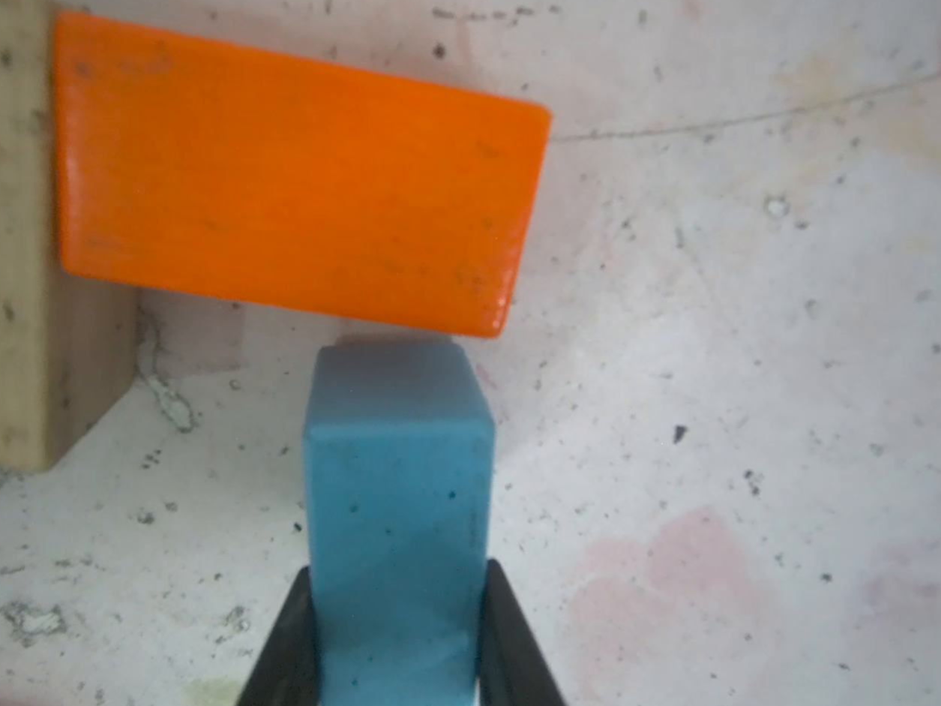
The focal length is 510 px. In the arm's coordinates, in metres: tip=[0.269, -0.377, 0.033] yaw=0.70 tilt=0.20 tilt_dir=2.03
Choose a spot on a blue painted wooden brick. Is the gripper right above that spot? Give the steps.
Blue painted wooden brick: pixel (394, 540)
Spot straight below the gripper: (396, 524)
Gap right in the picture ≈ -0.001 m
Gap up in the picture ≈ 0.023 m, after correcting for the viewing angle (in raw pixels, the point is below the landing spot)
Picture right, in the arm's axes = (cos(yaw), sin(yaw)) = (cos(0.70), sin(0.70)) = (0.765, 0.644)
Picture up, in the arm's axes = (-sin(yaw), cos(yaw)) = (-0.644, 0.765)
Move = gap right × picture right + gap up × picture up = -0.001 × (0.765, 0.644) + 0.023 × (-0.644, 0.765) = (-0.016, 0.017) m
New position = tip + move = (0.269, -0.377) + (-0.016, 0.017) = (0.253, -0.360) m
Distance to move = √((-0.016)² + 0.017²) = 0.023 m
Lined up (within 0.02 m)? 0.023 ≥ 0.02, so no
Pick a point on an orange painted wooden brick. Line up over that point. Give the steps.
Orange painted wooden brick: pixel (298, 175)
Spot straight below the gripper: (396, 524)
Gap right in the picture ≈ -0.013 m
Gap up in the picture ≈ 0.073 m
Picture right, in the arm's axes = (cos(yaw), sin(yaw)) = (cos(0.70), sin(0.70)) = (0.765, 0.644)
Picture up, in the arm's axes = (-sin(yaw), cos(yaw)) = (-0.644, 0.765)
Move = gap right × picture right + gap up × picture up = -0.013 × (0.765, 0.644) + 0.073 × (-0.644, 0.765) = (-0.057, 0.047) m
New position = tip + move = (0.269, -0.377) + (-0.057, 0.047) = (0.212, -0.330) m
Distance to move = √((-0.057)² + 0.047²) = 0.074 m
Lined up before moving (within 0.02 m)? 0.074 ≥ 0.02, so no
